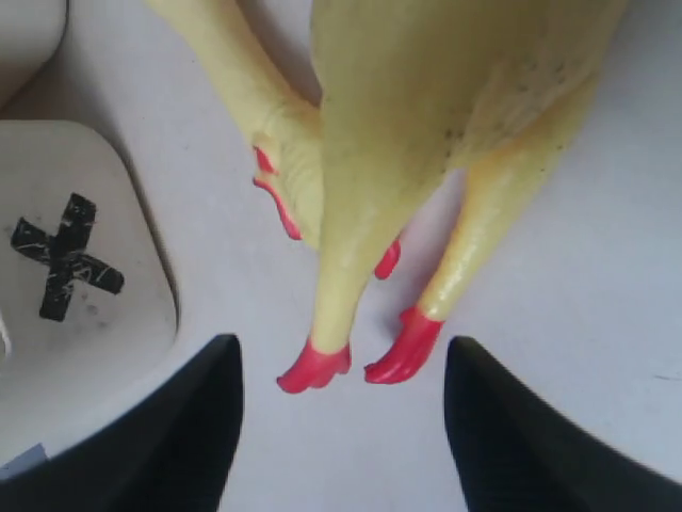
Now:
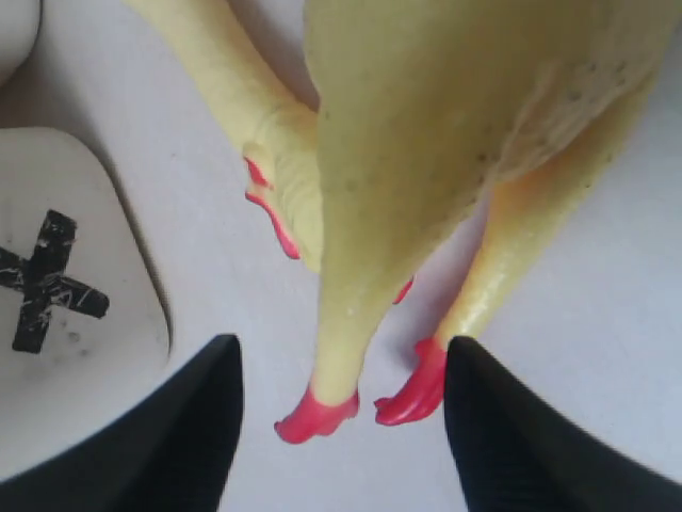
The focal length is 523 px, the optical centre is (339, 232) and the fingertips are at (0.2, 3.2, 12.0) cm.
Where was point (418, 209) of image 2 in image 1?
[399, 177]
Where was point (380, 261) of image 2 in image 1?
[370, 222]
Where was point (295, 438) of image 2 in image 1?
[294, 388]
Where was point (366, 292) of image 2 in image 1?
[358, 248]
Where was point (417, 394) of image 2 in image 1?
[400, 356]
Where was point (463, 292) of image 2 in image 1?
[441, 266]
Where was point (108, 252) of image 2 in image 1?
[124, 235]
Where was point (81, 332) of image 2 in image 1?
[99, 305]
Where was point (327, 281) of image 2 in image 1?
[325, 244]
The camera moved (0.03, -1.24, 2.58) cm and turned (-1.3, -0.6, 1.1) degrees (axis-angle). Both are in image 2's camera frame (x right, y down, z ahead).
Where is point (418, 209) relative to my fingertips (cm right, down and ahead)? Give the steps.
Match in image 1: (399, 177)
Lens distortion: small
Corrected for the turn = (399, 177) rotated by (1.3, 0.6, -1.1) degrees = (404, 164)
Parallax in y = 164 - 209 = -45 px
Pixels from centre = 164 - 232 = -68 px
Depth = (focal length * move down - pixels from centre * move ahead) / parallax = (523 * (-1.24) - (-68) * 2.58) / (-45) = (-648.52 - (-175.44)) / (-45) = -473.08 / (-45) = 10.5 cm
Right of the camera = (x - centre x) * depth / focal length = (418 - 339) * 10.5 / 523 = 1.6 cm
Down from the camera = (y - centre y) * depth / focal length = (209 - 232) * 10.5 / 523 = -0.5 cm
Offset = (right, down, depth) - fingertips = (1.6, -0.5, 10.5) - (0.2, 3.2, 12.0) = (1.4, -3.7, -1.5) cm
Between the fingers? no
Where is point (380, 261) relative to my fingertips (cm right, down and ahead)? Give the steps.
Match in image 1: (370, 222)
Lens distortion: small
Corrected for the turn = (370, 222) rotated by (1.3, 0.6, -1.1) degrees = (375, 209)
Parallax in y = 209 - 261 = -52 px
Pixels from centre = 209 - 232 = -23 px
Depth = (focal length * move down - pixels from centre * move ahead) / parallax = (523 * (-1.24) - (-23) * 2.58) / (-52) = (-648.52 - (-59.34)) / (-52) = -589.18 / (-52) = 11.3 cm
Right of the camera = (x - centre x) * depth / focal length = (380 - 339) * 11.3 / 523 = 0.9 cm
Down from the camera = (y - centre y) * depth / focal length = (261 - 232) * 11.3 / 523 = 0.6 cm
Offset = (right, down, depth) - fingertips = (0.9, 0.6, 11.3) - (0.2, 3.2, 12.0) = (0.7, -2.6, -0.7) cm
Between the fingers? no
